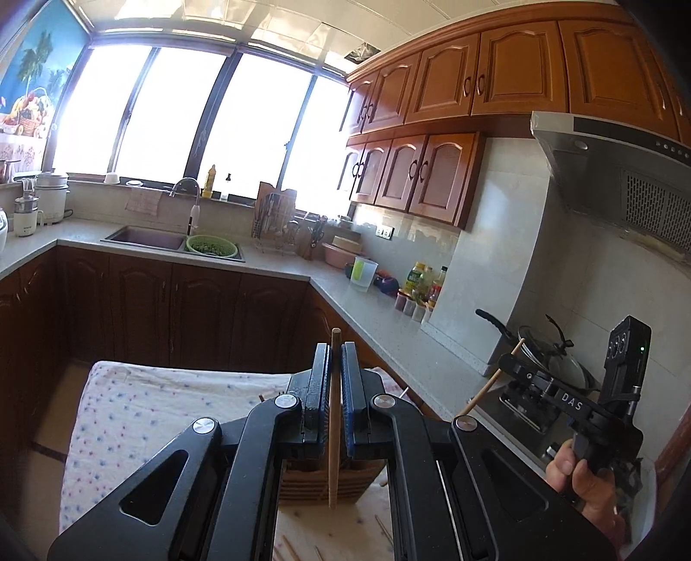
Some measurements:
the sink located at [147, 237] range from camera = 1.32 m
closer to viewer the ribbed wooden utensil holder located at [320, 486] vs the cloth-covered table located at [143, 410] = The ribbed wooden utensil holder
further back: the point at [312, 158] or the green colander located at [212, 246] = The point at [312, 158]
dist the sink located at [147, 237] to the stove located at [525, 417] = 1.96 m
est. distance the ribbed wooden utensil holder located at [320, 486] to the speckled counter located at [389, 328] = 0.77 m
